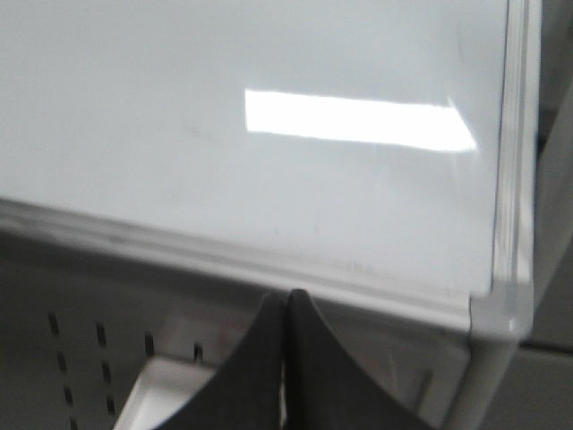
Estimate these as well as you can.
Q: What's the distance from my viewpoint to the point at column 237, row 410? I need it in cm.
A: Approximately 6.5 cm.
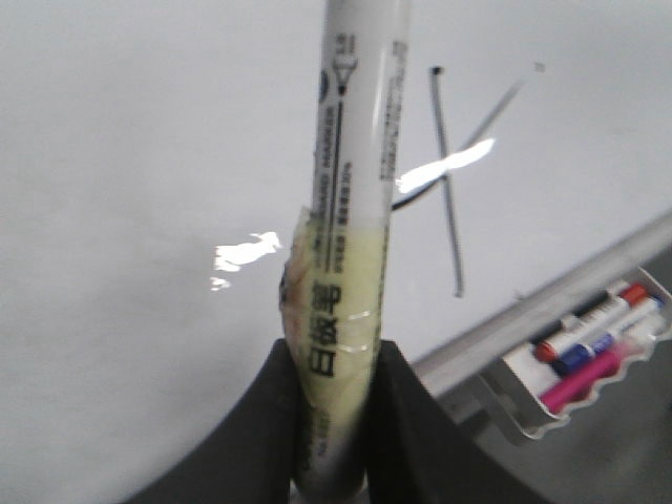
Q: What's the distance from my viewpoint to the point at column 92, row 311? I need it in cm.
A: Approximately 16.9 cm.
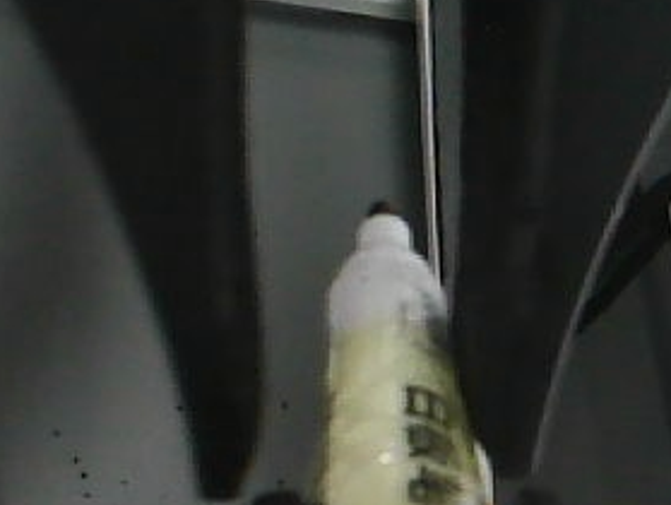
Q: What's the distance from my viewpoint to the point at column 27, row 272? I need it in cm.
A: Approximately 116.9 cm.
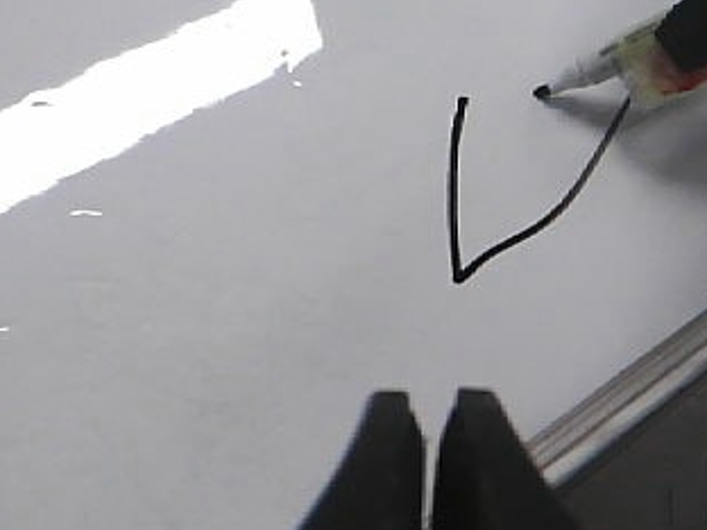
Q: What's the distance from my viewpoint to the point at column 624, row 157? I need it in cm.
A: Approximately 47.1 cm.
